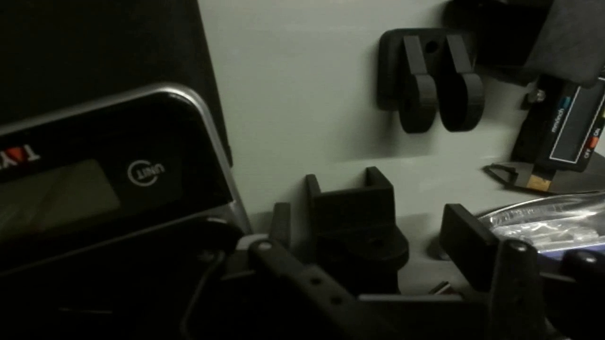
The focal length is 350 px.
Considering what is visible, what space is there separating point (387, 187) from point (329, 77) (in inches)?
2.20

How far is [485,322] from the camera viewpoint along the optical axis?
86 mm

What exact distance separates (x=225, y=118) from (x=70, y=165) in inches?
2.48

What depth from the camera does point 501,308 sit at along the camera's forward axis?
0.084m

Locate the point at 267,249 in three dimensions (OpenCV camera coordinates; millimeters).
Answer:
(-12, 25, 114)

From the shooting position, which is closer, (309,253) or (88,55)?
(88,55)

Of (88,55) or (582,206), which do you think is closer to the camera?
(88,55)

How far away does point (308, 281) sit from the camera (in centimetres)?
9.3

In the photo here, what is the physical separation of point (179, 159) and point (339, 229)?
73mm

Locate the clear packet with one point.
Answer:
(553,225)

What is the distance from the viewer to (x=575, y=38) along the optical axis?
126mm

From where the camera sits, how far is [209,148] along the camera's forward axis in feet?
0.430

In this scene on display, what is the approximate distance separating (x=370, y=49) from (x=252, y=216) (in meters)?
0.099

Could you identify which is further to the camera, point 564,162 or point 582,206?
point 582,206

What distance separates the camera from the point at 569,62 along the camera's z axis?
0.422ft

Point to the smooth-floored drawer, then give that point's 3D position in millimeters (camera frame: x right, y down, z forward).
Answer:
(293,95), at (-5, -35, 158)

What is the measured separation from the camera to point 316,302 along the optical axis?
0.084m

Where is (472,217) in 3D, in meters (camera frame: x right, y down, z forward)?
(0.075, 0.020, 0.155)

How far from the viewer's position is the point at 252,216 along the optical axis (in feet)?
0.581
